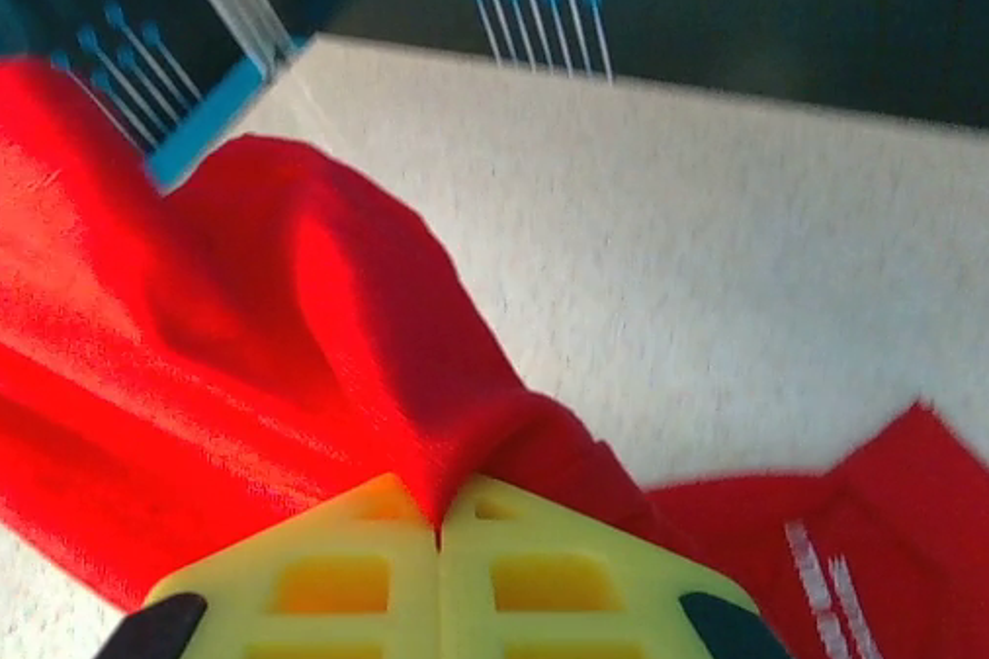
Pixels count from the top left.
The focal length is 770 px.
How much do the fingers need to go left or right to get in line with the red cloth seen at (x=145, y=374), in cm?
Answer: 4.1 left
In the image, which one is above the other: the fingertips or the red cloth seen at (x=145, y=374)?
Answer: the red cloth seen at (x=145, y=374)
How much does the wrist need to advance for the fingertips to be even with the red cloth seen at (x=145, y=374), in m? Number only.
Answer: 0.019
